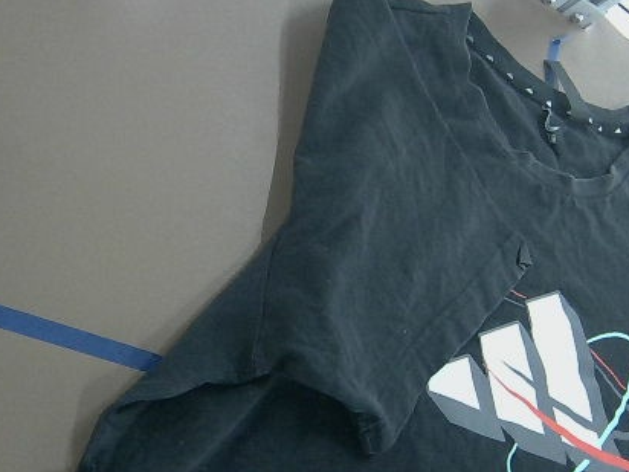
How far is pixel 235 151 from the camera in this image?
0.400 meters

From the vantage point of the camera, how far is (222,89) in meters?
0.408

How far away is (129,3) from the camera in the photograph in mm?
392

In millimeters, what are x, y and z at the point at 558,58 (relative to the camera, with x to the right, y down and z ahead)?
(194, -142, 591)

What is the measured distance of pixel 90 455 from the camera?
0.303 m

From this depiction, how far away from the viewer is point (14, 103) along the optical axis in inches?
13.31

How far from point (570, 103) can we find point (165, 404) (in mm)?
396

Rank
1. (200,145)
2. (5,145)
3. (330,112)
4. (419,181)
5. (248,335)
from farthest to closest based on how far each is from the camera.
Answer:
(419,181), (330,112), (200,145), (248,335), (5,145)

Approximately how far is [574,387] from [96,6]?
14.88 inches

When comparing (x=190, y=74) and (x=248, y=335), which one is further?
(x=190, y=74)

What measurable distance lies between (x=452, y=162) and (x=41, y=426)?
310 millimetres

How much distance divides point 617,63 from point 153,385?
50.4cm

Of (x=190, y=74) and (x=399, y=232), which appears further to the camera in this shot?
(x=399, y=232)

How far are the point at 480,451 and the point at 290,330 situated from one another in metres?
0.150

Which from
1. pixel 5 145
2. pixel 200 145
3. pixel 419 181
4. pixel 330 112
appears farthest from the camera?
pixel 419 181

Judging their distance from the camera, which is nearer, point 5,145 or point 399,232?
point 5,145

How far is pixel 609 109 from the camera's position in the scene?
601mm

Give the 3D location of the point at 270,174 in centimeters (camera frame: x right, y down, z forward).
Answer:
(-2.5, -3.5, 40.8)

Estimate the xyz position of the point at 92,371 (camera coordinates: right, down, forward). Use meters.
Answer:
(-0.102, 0.063, 0.320)

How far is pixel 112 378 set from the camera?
1.062ft

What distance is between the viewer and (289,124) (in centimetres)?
42.6

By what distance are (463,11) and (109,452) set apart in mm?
395

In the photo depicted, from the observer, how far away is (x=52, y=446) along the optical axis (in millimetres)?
300
